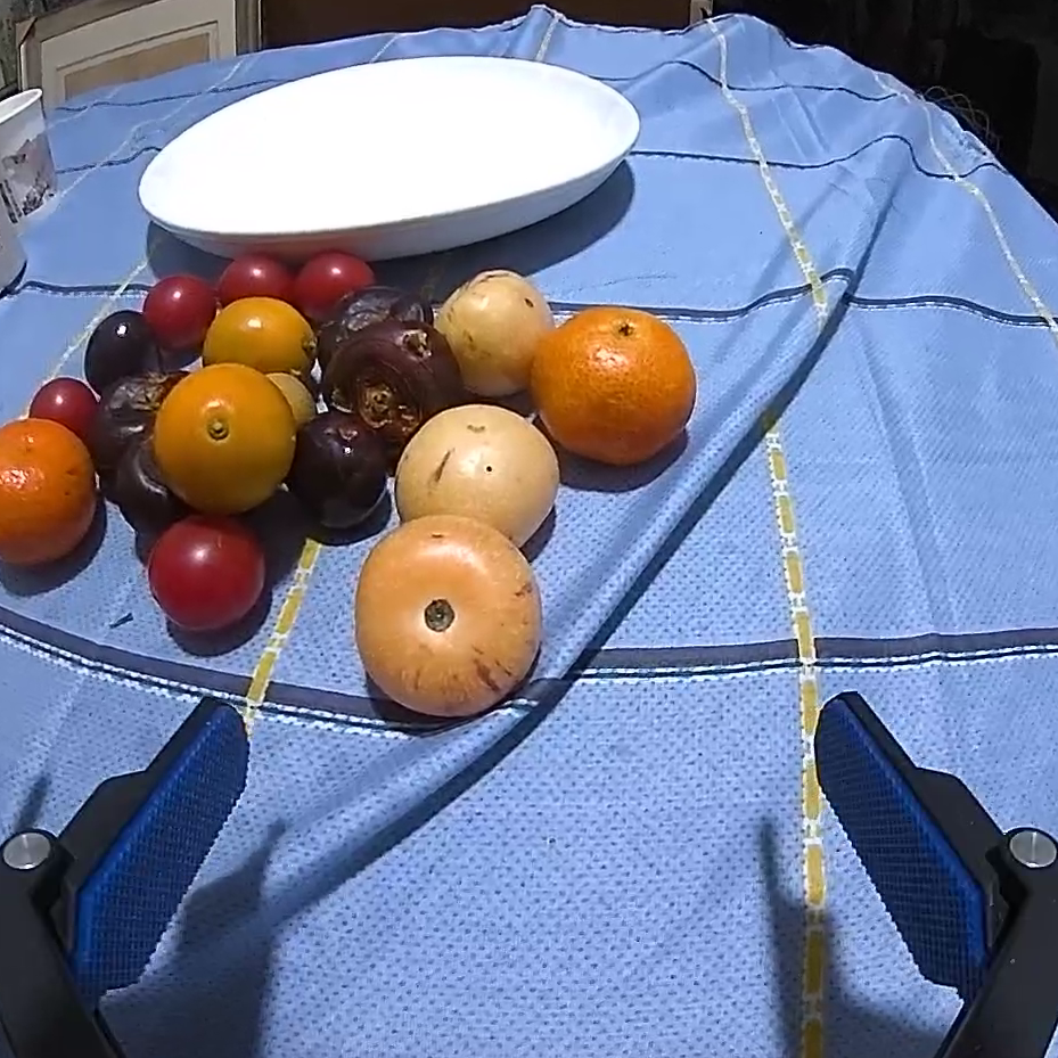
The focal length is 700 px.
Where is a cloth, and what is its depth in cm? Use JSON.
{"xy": [571, 943], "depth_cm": 12.3}
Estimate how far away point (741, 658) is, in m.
0.17
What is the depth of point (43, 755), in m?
0.14
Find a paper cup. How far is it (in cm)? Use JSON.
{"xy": [14, 131], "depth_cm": 29.8}
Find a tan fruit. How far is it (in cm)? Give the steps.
Pixel: (488, 465)
Edges: (403, 453), (557, 486)
Apparent span = √((557 - 403)² + (486 - 453)²) = 157 px
Physical span ≈ 3.9 cm
Depth = focal length × physical span / apparent span = 700 × 3.9 / 157 = 17.4 cm
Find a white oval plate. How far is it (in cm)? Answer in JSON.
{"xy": [406, 156], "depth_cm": 34.6}
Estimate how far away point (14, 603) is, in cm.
17.4
